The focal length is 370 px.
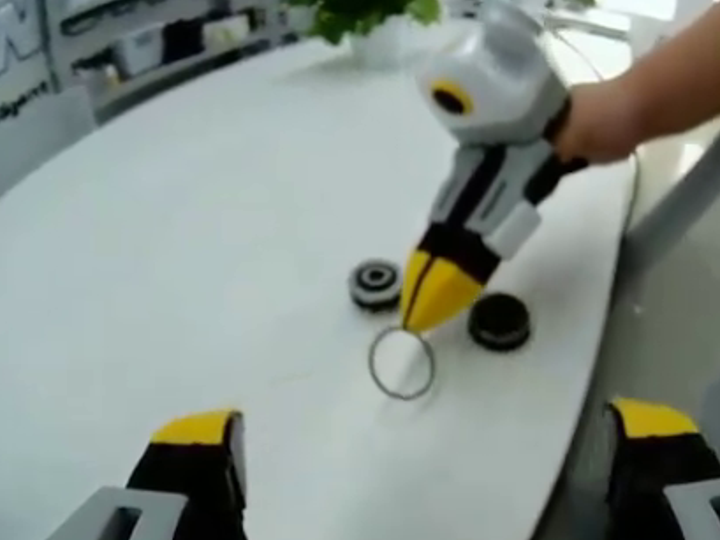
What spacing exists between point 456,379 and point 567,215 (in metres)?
0.21

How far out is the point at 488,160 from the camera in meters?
0.22

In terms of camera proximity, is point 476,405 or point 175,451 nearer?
point 175,451

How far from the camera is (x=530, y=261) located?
29.0 cm

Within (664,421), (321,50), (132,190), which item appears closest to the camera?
(664,421)

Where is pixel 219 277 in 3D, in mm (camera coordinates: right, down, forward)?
(-128, 8, 322)

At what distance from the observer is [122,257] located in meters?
0.36

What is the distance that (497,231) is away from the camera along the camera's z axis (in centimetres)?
18.4

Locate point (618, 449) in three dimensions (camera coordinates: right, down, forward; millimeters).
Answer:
(63, 49, 71)

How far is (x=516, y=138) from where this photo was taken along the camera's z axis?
7.43 inches

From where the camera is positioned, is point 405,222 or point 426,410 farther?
point 405,222

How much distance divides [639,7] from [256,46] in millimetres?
4417

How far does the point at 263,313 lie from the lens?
28.6 centimetres

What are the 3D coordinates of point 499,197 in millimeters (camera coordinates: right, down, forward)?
(75, -39, 190)

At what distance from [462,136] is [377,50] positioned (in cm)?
69.8

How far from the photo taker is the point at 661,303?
9.68 inches

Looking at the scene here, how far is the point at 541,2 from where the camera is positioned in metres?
3.46

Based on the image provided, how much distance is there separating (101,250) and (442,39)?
1172 millimetres

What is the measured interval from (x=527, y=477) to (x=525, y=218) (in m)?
0.15

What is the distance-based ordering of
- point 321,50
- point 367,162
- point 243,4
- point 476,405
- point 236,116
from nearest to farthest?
point 476,405 < point 367,162 < point 236,116 < point 321,50 < point 243,4

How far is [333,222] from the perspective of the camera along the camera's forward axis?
0.36m

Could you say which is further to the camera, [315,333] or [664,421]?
[315,333]

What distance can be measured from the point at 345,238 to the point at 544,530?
0.28 m
